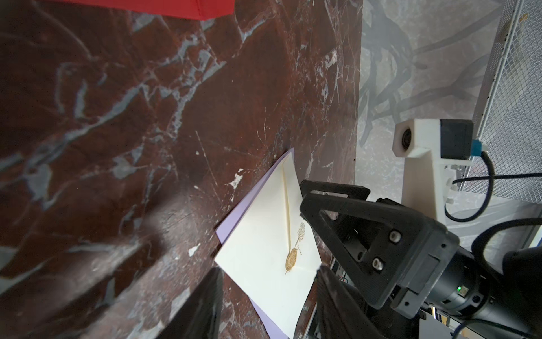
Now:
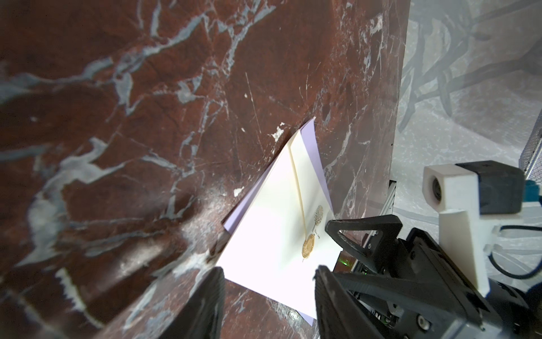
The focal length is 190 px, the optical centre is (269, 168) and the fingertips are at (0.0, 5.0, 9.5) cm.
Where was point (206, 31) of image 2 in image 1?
[146, 100]
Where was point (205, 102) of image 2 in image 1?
[148, 171]
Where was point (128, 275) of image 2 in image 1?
out of view
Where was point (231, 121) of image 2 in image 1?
[181, 182]
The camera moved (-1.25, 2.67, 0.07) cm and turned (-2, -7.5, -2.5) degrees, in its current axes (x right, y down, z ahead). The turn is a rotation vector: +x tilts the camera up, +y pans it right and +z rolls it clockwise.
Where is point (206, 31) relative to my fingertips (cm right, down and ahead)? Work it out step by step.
Same point in image 1: (146, 100)
Lens distortion: small, but non-square pixels can throw off triangulation
Depth: about 9.0 cm
Right of the camera: about -3.0 cm
Down from the camera: about -6.1 cm
Offset = (right, down, depth) - fingertips = (-3.0, -6.1, 9.0) - (0.0, 5.0, 9.5) = (-3.0, -11.1, -0.5) cm
Between the fingers? no
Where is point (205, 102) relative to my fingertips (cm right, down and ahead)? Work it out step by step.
Same point in image 1: (148, 171)
Lens distortion: small, but non-square pixels can throw off triangulation
Depth: about 9.6 cm
Right of the camera: about -3.3 cm
Down from the camera: about -3.1 cm
Offset = (right, down, depth) - fingertips = (-3.3, -3.1, 9.6) - (0.0, 5.0, 9.5) = (-3.3, -8.1, 0.1) cm
Between the fingers? no
